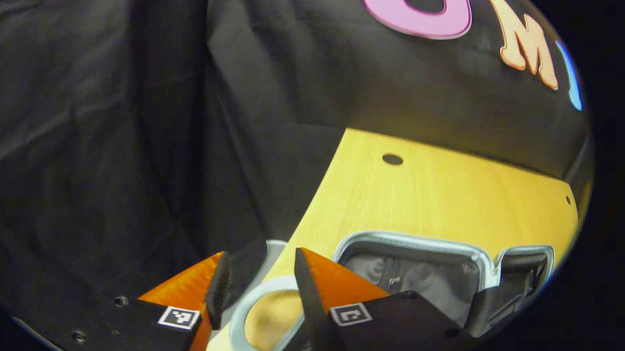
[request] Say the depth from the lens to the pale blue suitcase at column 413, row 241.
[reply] 24.0 cm or so.
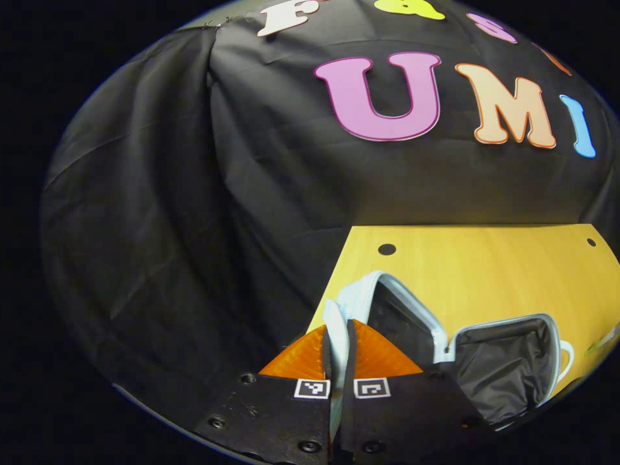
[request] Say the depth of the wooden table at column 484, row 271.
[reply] 37.0 cm or so.
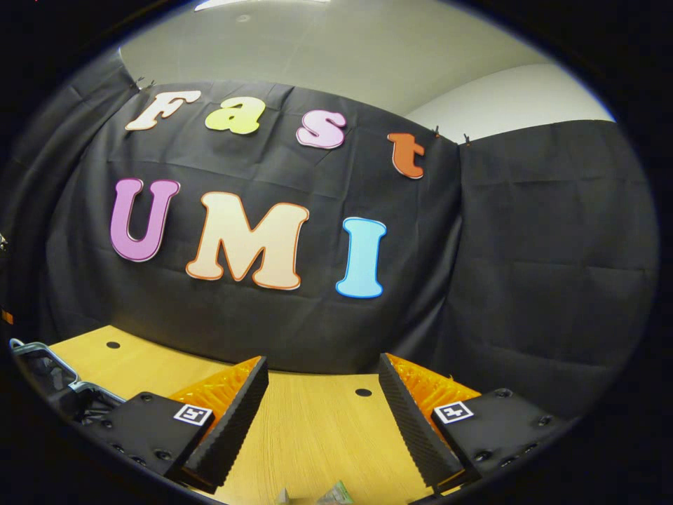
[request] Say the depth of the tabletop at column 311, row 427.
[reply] 38.5 cm or so.
